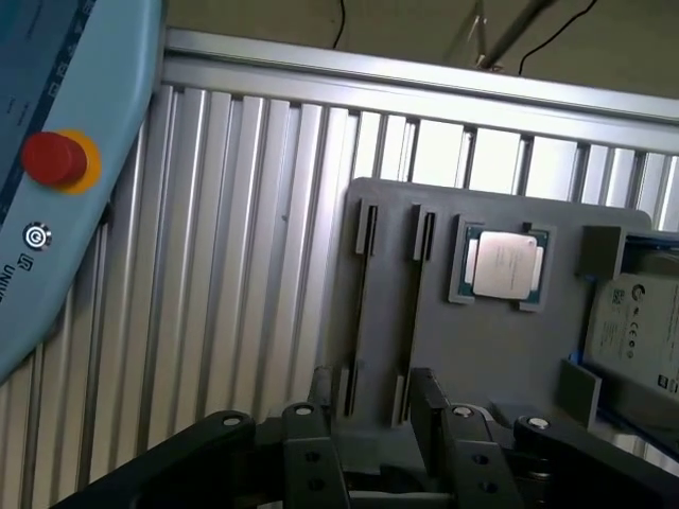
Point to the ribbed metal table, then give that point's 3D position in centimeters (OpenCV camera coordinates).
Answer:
(234, 266), at (-7.2, 0.5, 29.2)

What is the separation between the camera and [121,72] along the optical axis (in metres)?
0.240

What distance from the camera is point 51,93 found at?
0.243m

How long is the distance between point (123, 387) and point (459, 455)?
0.930 ft

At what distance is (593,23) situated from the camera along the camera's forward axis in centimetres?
107.9

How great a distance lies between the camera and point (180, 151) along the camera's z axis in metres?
0.287

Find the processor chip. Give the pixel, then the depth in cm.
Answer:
(506, 266), 27.0 cm

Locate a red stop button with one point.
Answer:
[53,159]

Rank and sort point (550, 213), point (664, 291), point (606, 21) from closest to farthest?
point (664, 291) → point (550, 213) → point (606, 21)

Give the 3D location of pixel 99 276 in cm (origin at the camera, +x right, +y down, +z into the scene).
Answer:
(-17.0, 1.2, 29.4)

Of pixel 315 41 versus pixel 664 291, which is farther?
pixel 315 41

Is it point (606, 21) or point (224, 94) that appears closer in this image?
point (224, 94)

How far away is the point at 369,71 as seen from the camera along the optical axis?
283 mm

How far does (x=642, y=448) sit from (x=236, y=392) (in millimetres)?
297

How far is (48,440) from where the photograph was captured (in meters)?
0.299

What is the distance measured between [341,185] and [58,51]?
0.609 feet

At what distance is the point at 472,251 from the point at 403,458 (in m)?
0.152

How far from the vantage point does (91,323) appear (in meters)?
0.294

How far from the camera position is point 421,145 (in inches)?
11.28

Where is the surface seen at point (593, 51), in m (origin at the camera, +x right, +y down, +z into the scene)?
(0.667, -0.545, 1.080)
